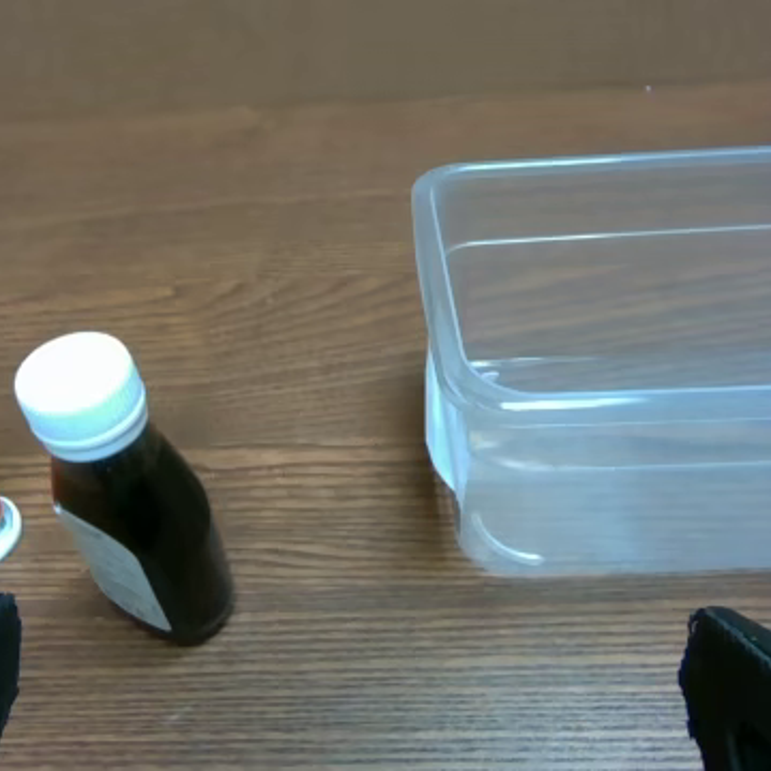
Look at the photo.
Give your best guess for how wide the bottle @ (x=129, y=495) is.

Somewhere near 3.8 cm.

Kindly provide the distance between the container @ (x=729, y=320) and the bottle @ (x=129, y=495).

Looks like 27.7 cm.

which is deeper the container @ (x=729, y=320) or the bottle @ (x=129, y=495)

The container, I'd say.

